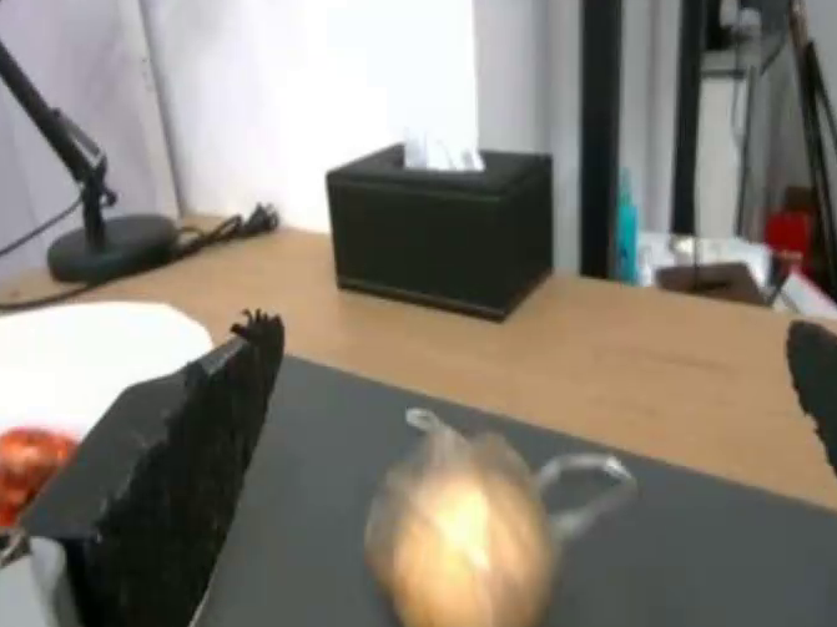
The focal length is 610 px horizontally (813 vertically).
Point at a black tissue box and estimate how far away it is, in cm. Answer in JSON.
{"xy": [459, 241], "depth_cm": 56.4}
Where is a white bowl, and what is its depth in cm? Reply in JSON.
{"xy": [51, 365], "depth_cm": 36.7}
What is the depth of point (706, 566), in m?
0.32
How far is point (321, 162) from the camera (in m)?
0.79
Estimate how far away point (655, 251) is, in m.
1.04
